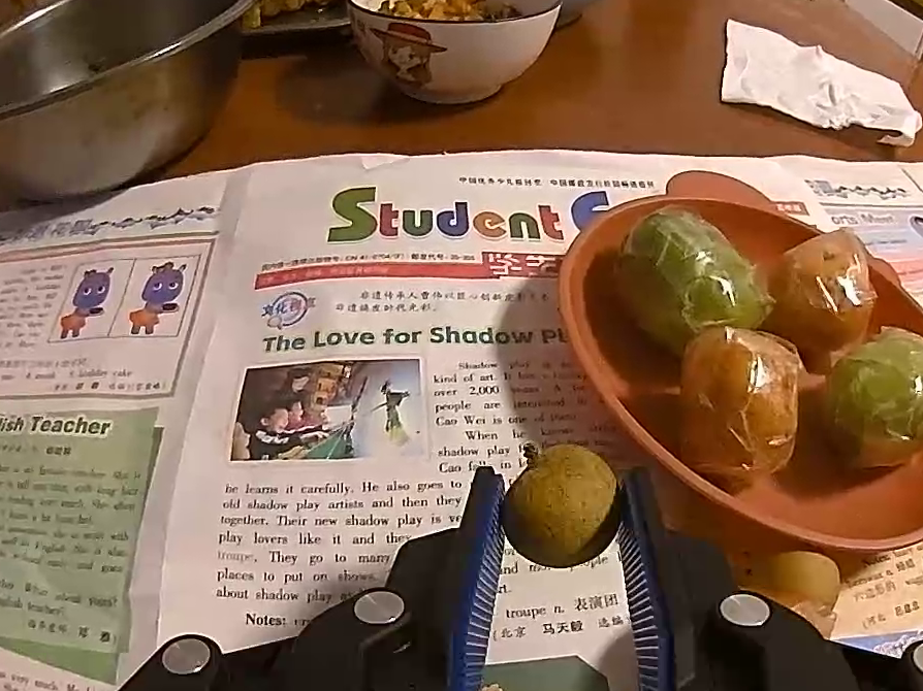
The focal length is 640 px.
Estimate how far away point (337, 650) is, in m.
0.069
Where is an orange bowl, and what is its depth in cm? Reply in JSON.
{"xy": [819, 505], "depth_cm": 18.1}
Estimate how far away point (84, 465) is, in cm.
15.6
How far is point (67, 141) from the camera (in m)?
0.196
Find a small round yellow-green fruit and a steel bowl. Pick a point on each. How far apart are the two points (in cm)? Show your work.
Small round yellow-green fruit: pixel (561, 519), depth ≈ 10.9 cm
Steel bowl: pixel (107, 81), depth ≈ 18.7 cm
Offset in the image plane ≈ 21.9 cm
Depth offset = 18.7 − 10.9 = 7.8 cm
Distance = √(offset in the image plane² + depth offset²) = √(21.9² + 7.8²) = 23.2 cm
